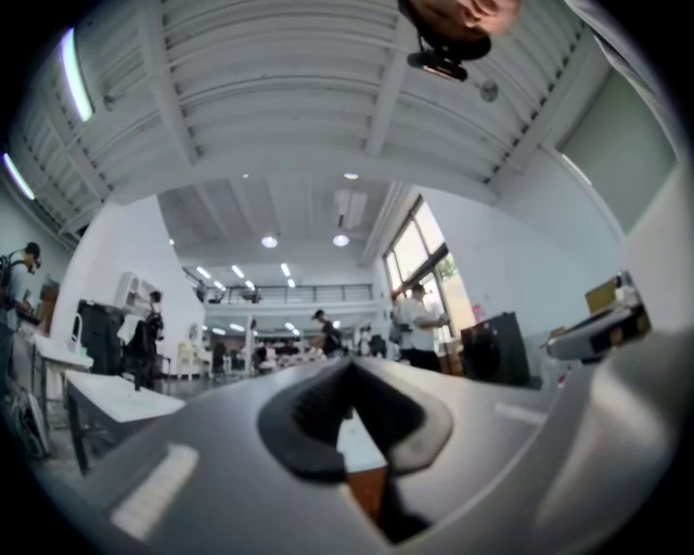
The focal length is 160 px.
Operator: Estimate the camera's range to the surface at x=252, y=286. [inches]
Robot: The depth is 254.0 in.
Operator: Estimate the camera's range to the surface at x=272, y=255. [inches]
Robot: The depth is 265.6 in.
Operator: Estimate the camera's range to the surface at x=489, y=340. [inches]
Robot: The depth is 53.7 in.
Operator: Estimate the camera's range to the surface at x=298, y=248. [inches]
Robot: The depth is 278.9 in.
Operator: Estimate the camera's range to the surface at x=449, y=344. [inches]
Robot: The depth is 93.9 in.
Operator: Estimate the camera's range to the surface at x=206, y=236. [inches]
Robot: The depth is 232.4 in.
